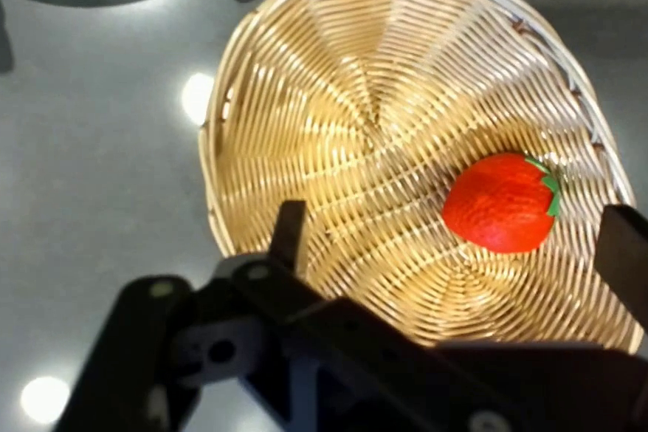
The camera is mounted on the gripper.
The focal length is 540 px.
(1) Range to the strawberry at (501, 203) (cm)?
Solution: Around 22.9 cm
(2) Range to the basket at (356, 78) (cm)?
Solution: Around 25.0 cm
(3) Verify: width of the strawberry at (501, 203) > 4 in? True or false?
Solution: False
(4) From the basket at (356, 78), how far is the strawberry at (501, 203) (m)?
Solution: Around 0.086 m
